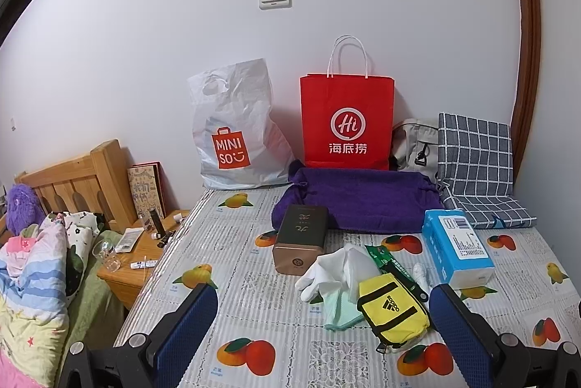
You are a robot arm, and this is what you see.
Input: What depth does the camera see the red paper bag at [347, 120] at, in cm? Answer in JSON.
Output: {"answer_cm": 59.1}
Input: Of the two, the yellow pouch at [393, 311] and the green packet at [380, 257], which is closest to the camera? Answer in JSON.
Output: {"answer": "yellow pouch"}
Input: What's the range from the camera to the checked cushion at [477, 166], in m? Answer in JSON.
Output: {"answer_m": 0.580}
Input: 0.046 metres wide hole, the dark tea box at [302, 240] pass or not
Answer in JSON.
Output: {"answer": false}
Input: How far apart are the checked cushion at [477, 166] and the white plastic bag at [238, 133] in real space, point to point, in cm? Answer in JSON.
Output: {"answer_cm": 60.4}
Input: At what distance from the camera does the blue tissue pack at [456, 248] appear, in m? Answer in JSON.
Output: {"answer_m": 0.381}
